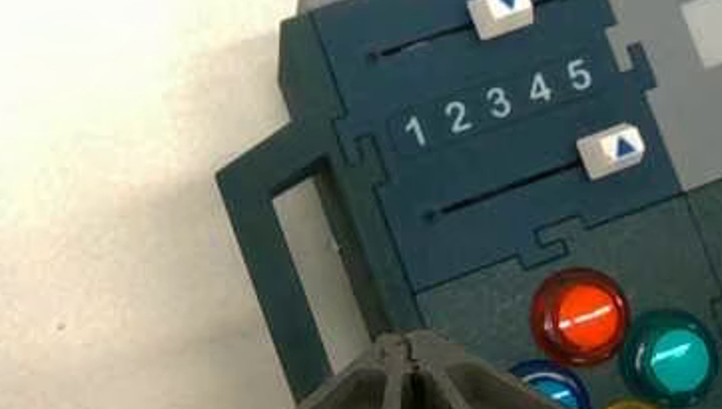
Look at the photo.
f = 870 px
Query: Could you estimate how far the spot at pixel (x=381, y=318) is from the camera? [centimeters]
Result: 28
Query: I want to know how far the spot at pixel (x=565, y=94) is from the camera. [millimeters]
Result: 292
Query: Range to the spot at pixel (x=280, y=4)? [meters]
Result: 0.37
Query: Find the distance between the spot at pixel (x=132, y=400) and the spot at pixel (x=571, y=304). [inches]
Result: 7
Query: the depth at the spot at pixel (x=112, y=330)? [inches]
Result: 14
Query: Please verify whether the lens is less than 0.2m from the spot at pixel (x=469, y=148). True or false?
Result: False.
